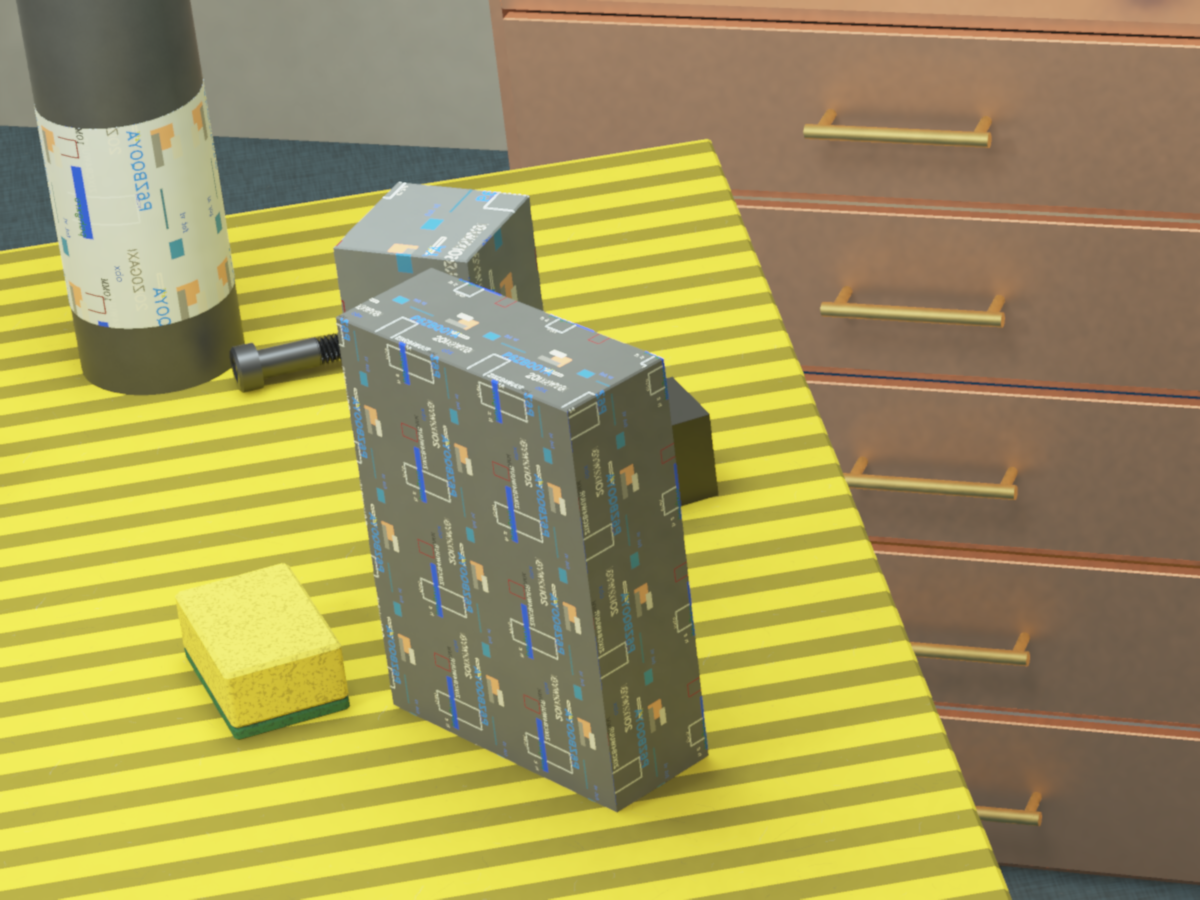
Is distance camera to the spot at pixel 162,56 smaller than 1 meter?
No
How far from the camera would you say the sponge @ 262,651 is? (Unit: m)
2.25 meters
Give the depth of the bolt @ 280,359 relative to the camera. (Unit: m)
2.55 meters
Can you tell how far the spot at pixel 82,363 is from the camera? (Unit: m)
2.59 meters
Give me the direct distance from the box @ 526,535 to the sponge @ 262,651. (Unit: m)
0.18 meters
